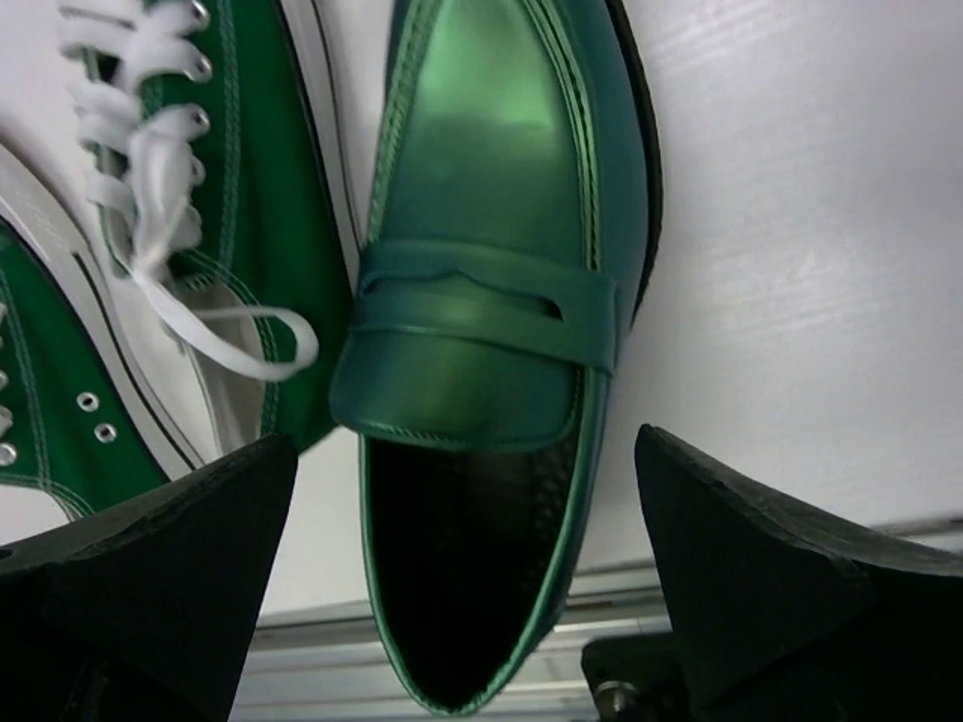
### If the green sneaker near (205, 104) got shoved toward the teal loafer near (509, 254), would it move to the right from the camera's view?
yes

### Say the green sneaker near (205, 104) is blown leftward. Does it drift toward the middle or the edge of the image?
the edge

